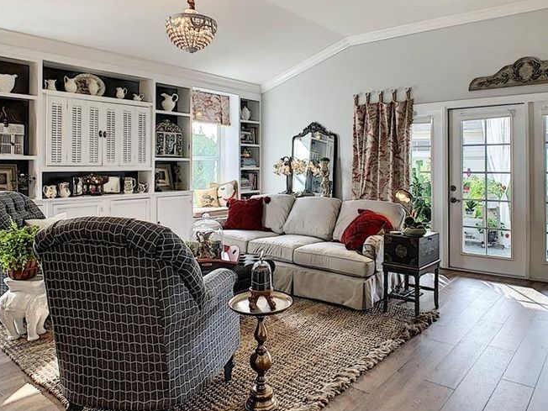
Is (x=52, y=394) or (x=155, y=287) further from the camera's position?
(x=52, y=394)

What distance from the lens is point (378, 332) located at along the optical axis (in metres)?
3.22

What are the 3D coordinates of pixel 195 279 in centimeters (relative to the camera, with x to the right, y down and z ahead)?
(-34, 32, 196)

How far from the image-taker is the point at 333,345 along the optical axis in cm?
301

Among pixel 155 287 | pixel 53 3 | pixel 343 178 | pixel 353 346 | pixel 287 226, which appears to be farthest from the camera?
pixel 343 178

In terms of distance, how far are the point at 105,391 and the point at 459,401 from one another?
1.75 metres

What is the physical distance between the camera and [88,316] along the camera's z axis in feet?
6.54

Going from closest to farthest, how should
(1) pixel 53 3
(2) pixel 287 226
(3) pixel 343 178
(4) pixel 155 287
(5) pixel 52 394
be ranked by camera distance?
(4) pixel 155 287 < (5) pixel 52 394 < (1) pixel 53 3 < (2) pixel 287 226 < (3) pixel 343 178

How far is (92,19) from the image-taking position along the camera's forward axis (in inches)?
167

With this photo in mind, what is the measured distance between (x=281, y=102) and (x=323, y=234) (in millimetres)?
2890

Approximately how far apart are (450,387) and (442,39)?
390cm

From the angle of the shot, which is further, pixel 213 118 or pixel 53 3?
pixel 213 118

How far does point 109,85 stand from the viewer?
5.45m

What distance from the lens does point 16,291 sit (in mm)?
3213

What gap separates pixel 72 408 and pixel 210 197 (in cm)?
442

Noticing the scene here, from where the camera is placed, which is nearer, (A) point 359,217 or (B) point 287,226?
(A) point 359,217

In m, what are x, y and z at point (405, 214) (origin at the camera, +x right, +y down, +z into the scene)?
(1.25, 0.08, 4.08)

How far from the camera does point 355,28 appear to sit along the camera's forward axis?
523cm

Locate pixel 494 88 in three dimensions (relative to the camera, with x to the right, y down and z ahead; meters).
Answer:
(2.40, -1.27, 4.52)

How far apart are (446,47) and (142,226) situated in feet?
14.3

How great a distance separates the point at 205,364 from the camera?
2189mm

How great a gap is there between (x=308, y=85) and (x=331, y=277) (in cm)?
335

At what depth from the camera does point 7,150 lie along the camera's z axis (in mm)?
4422
